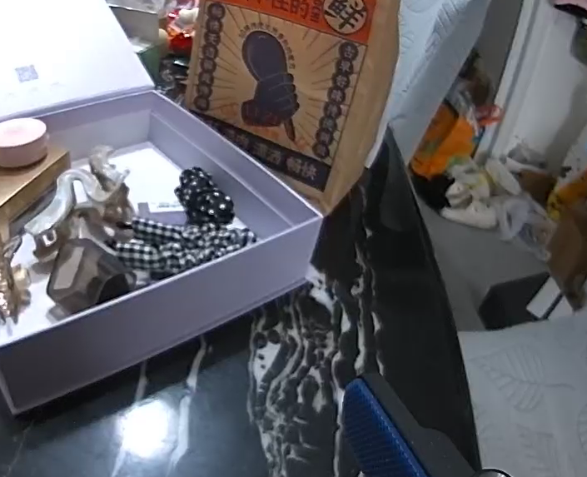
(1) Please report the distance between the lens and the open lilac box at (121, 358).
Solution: around 0.273 meters
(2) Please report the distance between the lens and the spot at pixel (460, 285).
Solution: around 1.596 meters
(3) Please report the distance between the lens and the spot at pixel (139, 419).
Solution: around 0.260 meters
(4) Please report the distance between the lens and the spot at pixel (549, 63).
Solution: around 1.816 meters
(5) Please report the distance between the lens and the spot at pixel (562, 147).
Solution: around 1.994 meters
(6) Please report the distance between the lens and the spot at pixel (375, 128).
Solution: around 0.446 meters
